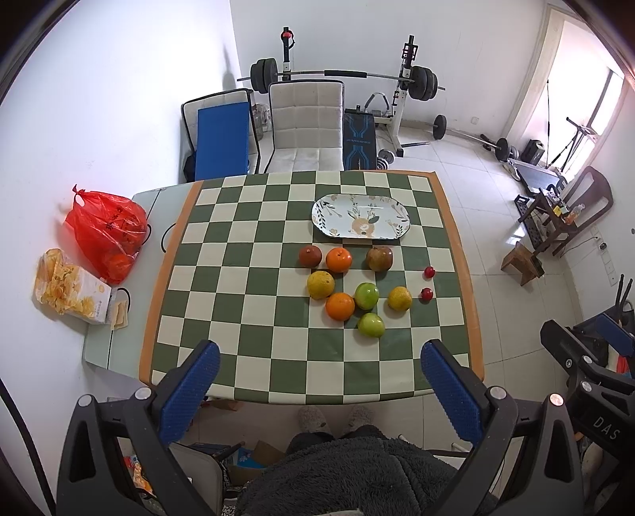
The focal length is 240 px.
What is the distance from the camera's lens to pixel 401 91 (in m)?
1.608

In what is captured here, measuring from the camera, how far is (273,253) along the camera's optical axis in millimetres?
624

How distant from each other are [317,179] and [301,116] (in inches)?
26.60

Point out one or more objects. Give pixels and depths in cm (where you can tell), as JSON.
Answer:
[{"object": "red plastic bag", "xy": [105, 233]}, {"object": "table", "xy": [119, 349], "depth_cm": 48.7}, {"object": "green-and-cream checked cloth", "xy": [254, 318], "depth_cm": 54.5}, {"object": "oval flowered plate", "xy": [361, 216], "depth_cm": 67.0}]

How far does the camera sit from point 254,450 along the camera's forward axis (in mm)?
954

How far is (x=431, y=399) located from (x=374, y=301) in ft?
3.036

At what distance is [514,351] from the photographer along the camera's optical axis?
1.124 m

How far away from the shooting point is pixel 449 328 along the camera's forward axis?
0.525 metres

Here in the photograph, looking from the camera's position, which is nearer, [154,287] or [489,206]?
[154,287]

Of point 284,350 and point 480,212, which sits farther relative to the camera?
point 480,212

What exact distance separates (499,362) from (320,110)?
1.798 meters

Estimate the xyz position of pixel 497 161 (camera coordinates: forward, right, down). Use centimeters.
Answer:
(205.2, 205.9, -125.4)

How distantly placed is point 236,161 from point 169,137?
1.361 ft

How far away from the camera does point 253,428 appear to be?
1.011 m

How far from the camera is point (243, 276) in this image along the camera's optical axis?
1.952 ft

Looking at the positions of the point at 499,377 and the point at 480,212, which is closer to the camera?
the point at 499,377

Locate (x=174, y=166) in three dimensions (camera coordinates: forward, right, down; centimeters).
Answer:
(106.4, -78.6, -56.1)

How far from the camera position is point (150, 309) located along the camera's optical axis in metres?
0.545
